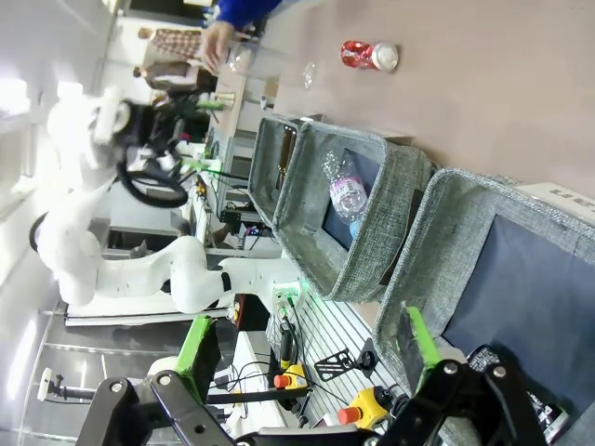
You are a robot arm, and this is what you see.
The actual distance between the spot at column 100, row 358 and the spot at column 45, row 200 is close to 1.83 m.
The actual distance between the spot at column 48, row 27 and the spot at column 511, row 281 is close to 4.06 m.
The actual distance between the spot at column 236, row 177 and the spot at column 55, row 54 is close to 2.73 m.
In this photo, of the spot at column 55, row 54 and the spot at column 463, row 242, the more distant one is the spot at column 55, row 54.
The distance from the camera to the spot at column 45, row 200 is 2.99 m.
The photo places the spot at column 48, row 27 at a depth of 2.32 m.
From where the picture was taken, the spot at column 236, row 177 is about 2.36 m away.
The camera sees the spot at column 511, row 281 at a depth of 0.29 m.
